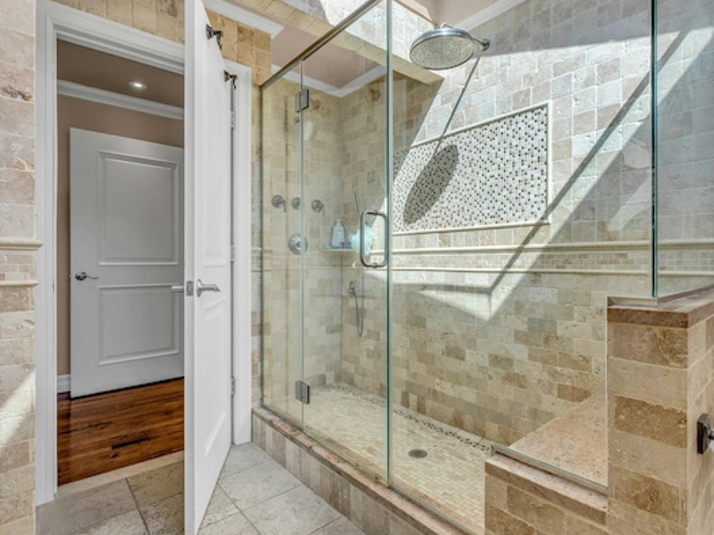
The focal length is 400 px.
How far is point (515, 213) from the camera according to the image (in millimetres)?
2089

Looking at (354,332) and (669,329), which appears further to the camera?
(354,332)

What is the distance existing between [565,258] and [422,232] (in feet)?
2.67

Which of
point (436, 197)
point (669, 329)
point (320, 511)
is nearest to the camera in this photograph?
point (669, 329)

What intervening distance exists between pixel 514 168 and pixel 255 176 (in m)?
1.44

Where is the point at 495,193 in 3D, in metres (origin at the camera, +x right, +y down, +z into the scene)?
(0.77, -0.41, 2.18)

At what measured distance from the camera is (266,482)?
1.92 meters

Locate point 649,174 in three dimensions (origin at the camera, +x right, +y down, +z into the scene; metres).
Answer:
(0.73, -0.23, 0.97)

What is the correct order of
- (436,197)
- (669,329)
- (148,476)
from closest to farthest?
(669,329)
(148,476)
(436,197)

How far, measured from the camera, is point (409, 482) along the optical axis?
5.09 feet

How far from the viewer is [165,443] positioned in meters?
2.35

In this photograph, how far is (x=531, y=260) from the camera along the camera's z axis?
79.2 inches

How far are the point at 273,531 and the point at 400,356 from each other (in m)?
0.97

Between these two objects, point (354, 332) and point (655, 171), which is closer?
point (655, 171)

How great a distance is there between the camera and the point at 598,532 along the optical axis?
0.85m

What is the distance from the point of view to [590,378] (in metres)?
1.76

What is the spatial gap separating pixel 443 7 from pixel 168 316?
3155 mm

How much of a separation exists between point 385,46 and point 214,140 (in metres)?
0.92

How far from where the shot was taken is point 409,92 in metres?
2.15

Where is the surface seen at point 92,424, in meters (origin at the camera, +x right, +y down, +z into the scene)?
(-1.64, 0.98, 2.63)

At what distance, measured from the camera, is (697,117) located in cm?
118

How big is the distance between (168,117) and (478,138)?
2.79 metres

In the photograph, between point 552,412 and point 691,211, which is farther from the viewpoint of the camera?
point 552,412
